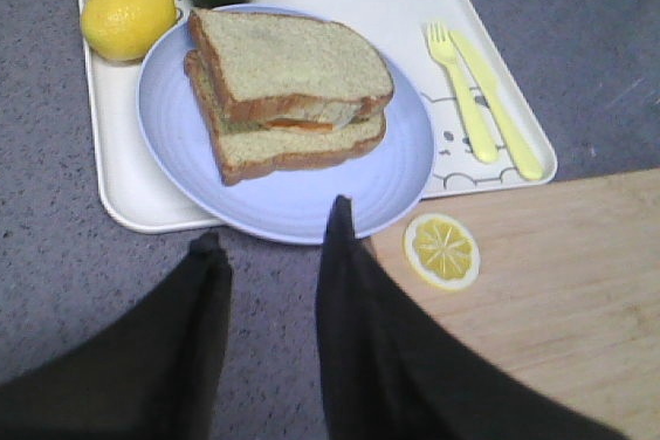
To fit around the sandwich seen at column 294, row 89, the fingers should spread 144 mm.
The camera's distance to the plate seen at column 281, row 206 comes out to 405 mm.
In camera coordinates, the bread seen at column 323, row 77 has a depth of 398 mm.
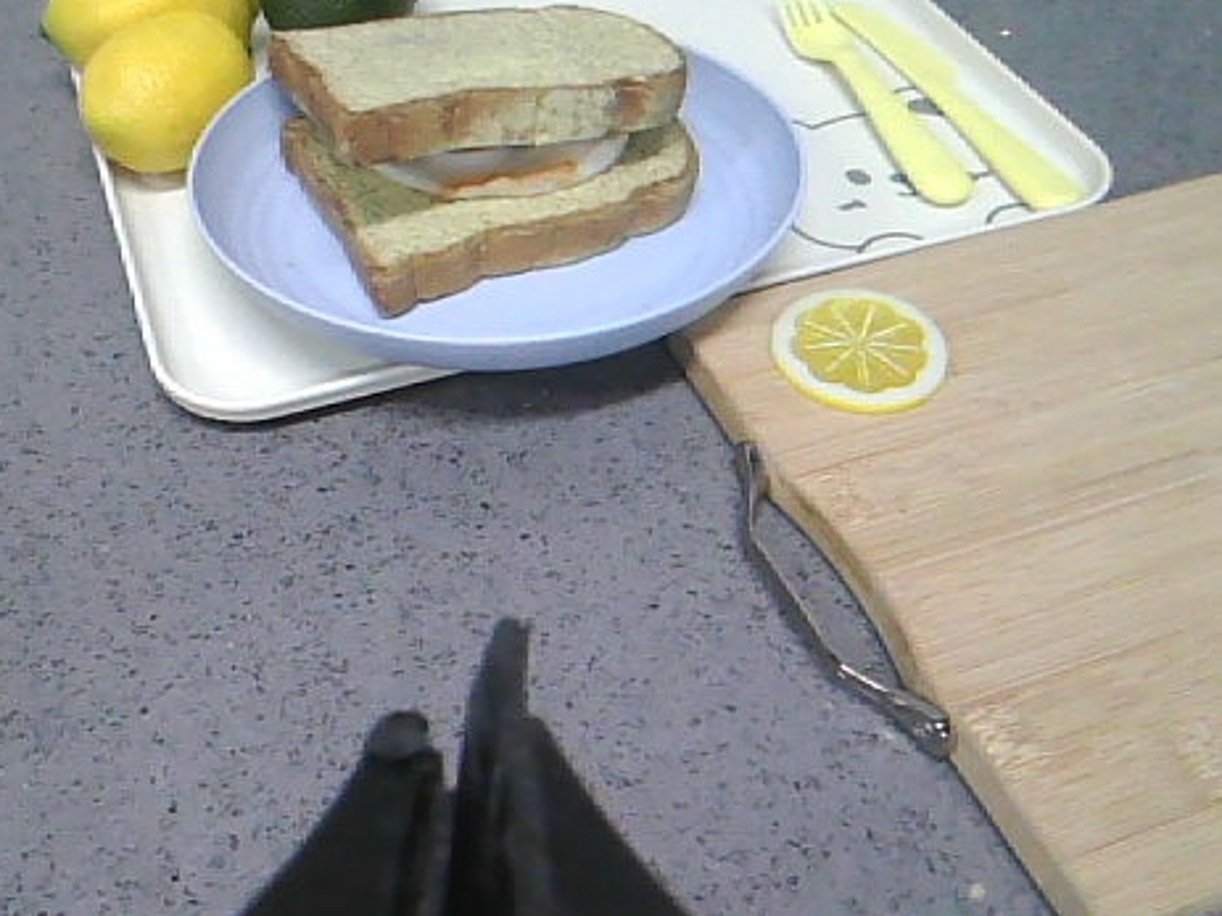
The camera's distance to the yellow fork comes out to 587 mm.
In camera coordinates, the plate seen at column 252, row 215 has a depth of 491 mm.
